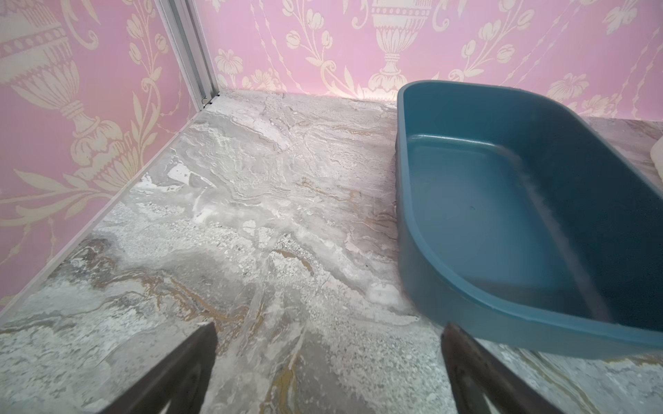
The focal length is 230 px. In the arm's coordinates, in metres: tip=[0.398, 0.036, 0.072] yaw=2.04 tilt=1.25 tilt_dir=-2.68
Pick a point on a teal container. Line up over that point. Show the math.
Teal container: pixel (530, 216)
Going straight down, the gripper lands at: (323, 373)
Error right in the picture ≈ 0.192 m
Error up in the picture ≈ 0.112 m
Picture right, in the arm's axes = (cos(yaw), sin(yaw)) = (cos(2.04), sin(2.04)) = (-0.452, 0.892)
Picture up, in the arm's axes = (-sin(yaw), cos(yaw)) = (-0.892, -0.452)
Move = error right × picture right + error up × picture up = 0.192 × (-0.452, 0.892) + 0.112 × (-0.892, -0.452) = (-0.187, 0.121) m
New position = tip + move = (0.398, 0.036) + (-0.187, 0.121) = (0.211, 0.157) m
Length of the move = √((-0.187)² + 0.121²) = 0.223 m
Lined up before the move (within 0.02 m)? 0.223 ≥ 0.02, so no
